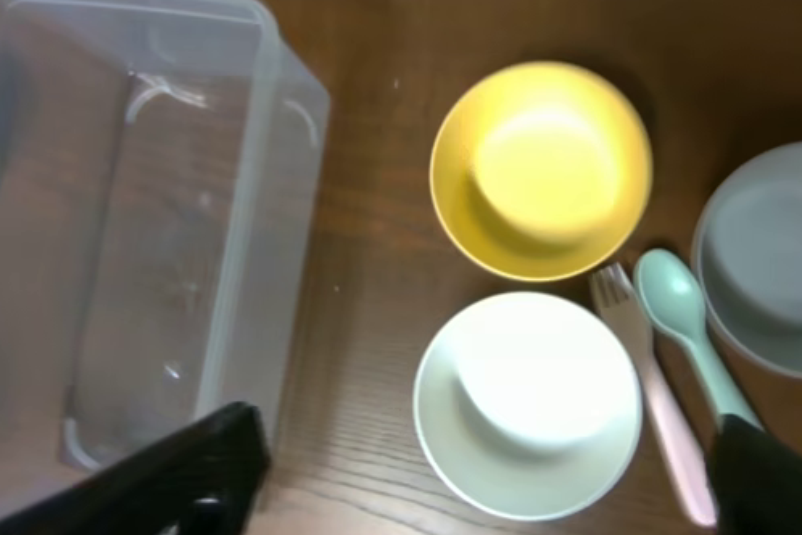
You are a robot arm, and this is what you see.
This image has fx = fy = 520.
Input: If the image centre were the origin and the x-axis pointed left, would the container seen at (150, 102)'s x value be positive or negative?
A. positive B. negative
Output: A. positive
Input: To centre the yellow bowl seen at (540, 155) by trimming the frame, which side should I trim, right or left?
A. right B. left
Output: B. left
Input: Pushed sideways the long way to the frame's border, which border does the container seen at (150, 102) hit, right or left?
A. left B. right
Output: B. right
